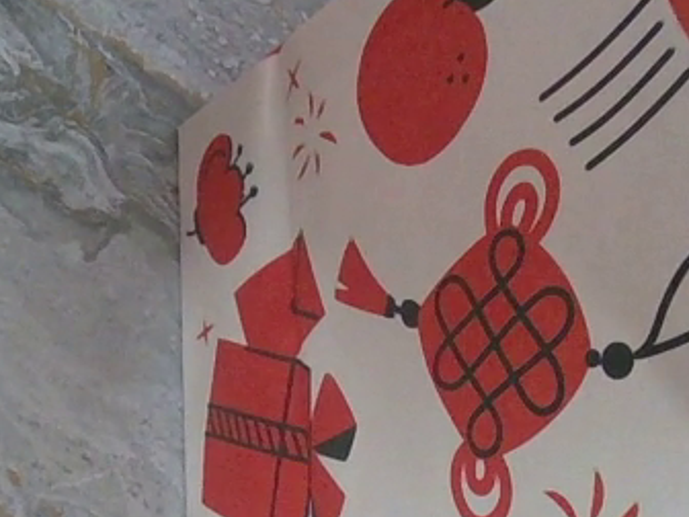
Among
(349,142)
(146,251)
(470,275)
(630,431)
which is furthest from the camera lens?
(146,251)

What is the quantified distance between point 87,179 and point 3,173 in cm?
2.3

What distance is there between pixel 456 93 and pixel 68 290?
12.2cm

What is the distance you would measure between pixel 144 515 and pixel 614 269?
151 millimetres

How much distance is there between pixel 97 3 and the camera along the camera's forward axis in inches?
9.68

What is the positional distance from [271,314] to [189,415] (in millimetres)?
50

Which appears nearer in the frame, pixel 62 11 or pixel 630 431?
pixel 630 431

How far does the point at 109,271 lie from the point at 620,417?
0.507ft

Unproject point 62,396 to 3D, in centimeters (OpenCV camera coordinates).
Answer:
(-7.5, 3.7, 21.1)

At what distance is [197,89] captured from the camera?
26.2 centimetres

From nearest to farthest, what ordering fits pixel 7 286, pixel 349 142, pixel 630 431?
1. pixel 630 431
2. pixel 349 142
3. pixel 7 286

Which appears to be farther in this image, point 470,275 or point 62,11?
point 62,11

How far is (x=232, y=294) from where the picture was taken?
0.217m

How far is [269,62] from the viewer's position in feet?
0.707

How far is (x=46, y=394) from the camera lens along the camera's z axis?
0.208 m

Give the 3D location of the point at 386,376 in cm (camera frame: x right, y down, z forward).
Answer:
(0.9, 2.4, 16.4)

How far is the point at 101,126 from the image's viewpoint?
0.778 feet

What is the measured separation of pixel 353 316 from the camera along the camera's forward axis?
17.5 centimetres

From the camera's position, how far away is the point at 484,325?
14.3 cm

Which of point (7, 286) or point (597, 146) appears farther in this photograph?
point (7, 286)

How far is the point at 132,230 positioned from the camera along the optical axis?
0.773 ft

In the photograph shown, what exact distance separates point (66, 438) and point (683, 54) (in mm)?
170

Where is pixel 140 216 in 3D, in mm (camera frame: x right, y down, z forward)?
(-60, -12, 239)
